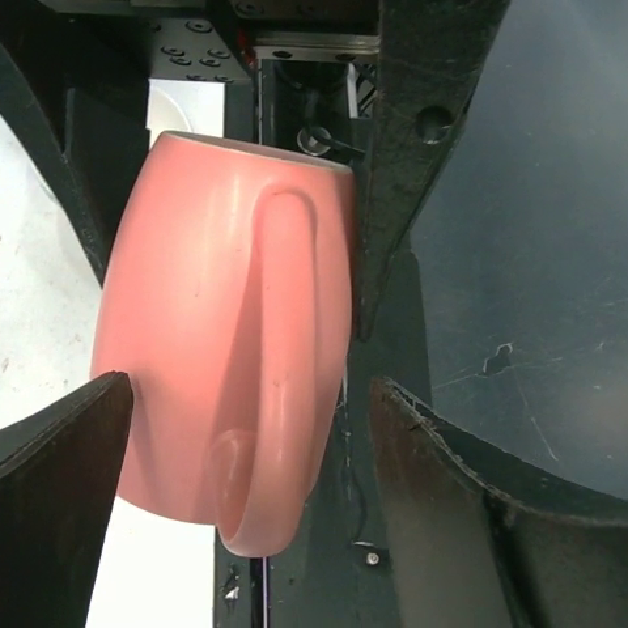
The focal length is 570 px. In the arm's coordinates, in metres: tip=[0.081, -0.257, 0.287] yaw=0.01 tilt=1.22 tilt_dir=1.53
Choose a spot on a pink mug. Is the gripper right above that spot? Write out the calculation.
Pink mug: at (226, 293)
Where the gripper would land: (248, 385)
Gap right in the picture ≈ -0.007 m
Gap up in the picture ≈ 0.020 m
Picture right, in the arm's axes = (cos(yaw), sin(yaw)) = (cos(0.01), sin(0.01)) = (1.000, 0.010)
Picture up, in the arm's axes = (-sin(yaw), cos(yaw)) = (-0.010, 1.000)
Move = gap right · picture right + gap up · picture up = -0.007 · (1.000, 0.010) + 0.020 · (-0.010, 1.000) = (-0.007, 0.020) m
Goal = tip + move = (0.081, -0.257) + (-0.007, 0.020) = (0.074, -0.237) m
Length of the move = √((-0.007)² + 0.020²) = 0.021 m
Lined up (within 0.02 m)? 0.021 ≥ 0.02, so no
